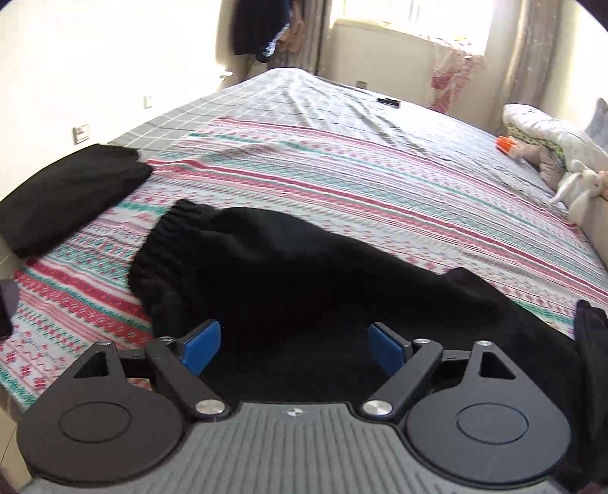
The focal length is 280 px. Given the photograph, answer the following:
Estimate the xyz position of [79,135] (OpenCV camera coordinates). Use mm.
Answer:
(-994, -576, 931)

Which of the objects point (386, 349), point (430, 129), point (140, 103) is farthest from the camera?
point (140, 103)

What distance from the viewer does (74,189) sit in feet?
1.100

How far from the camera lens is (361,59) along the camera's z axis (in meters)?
1.989

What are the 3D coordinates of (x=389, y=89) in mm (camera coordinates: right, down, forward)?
(831, -1516, 2103)

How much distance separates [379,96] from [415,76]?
46.08 inches

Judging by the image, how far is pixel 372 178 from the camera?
52.7 centimetres

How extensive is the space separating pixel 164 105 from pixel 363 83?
1700mm

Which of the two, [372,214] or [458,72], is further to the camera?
[458,72]

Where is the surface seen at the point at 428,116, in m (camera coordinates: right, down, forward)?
(0.661, -0.716, 1.172)

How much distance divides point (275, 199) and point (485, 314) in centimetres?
33.4

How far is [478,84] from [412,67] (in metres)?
0.623

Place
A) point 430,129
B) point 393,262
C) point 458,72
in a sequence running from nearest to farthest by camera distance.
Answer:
point 393,262, point 430,129, point 458,72

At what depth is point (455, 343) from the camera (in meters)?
0.255

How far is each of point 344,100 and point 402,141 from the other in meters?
0.469

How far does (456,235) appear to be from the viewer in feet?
1.394

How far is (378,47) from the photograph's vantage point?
6.135 ft

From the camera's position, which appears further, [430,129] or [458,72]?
[458,72]

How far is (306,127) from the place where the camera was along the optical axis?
698mm

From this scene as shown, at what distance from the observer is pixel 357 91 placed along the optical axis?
131.1 centimetres

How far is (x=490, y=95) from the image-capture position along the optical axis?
1743 millimetres

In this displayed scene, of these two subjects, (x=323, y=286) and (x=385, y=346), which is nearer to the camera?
(x=385, y=346)

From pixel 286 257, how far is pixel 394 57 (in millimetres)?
2571
